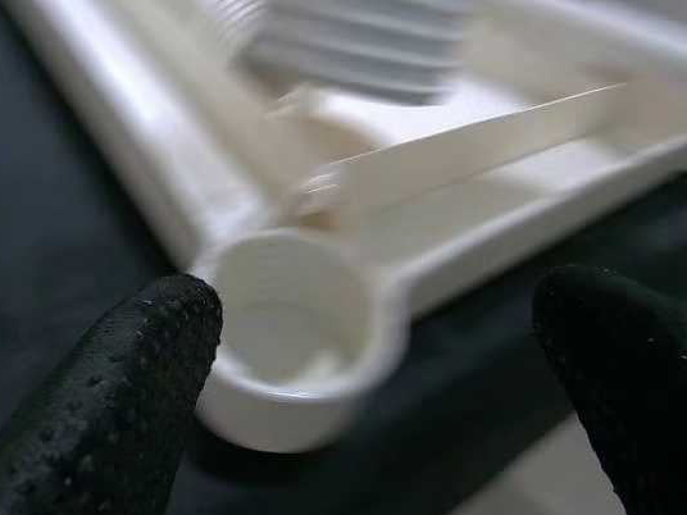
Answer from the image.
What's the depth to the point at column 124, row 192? Depth: 22.3 cm.
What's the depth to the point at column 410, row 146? Depth: 21.7 cm.
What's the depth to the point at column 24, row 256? Depth: 18.9 cm.
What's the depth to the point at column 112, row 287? Depth: 18.9 cm.
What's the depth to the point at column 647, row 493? Depth: 7.0 cm.
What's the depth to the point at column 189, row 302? Depth: 8.9 cm.
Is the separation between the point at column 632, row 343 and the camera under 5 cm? No.
